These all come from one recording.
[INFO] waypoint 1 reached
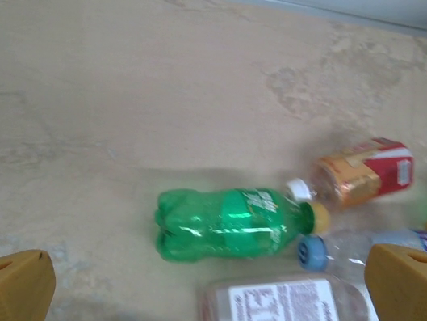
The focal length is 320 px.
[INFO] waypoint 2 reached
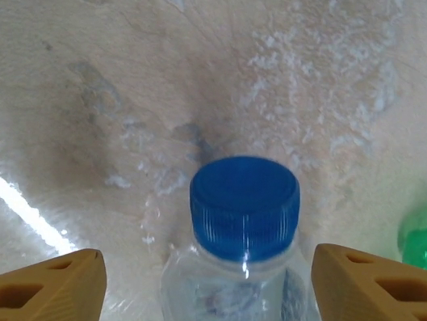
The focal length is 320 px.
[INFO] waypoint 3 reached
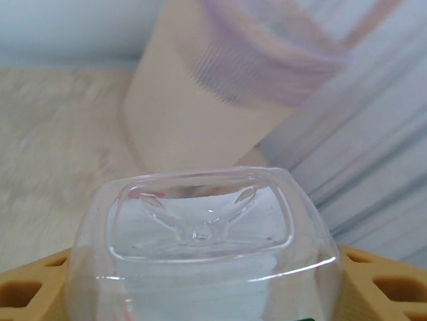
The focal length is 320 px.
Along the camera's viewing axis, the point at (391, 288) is 7.3 centimetres out.
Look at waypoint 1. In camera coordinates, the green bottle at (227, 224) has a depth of 26.0 centimetres.
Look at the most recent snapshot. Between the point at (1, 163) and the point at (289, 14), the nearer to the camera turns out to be the point at (1, 163).
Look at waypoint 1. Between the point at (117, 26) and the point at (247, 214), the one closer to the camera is the point at (247, 214).
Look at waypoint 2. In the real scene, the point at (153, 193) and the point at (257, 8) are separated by 7.1 centimetres, point to point.
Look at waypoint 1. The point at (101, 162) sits 30.5 centimetres from the camera.
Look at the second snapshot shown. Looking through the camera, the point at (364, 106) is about 12.8 centimetres away.
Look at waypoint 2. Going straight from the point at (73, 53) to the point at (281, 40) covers 6.5 centimetres.
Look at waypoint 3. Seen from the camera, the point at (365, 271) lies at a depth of 7.4 centimetres.
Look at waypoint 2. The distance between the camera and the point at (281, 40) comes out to 10.3 centimetres.
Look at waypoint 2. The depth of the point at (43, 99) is 8.7 centimetres.
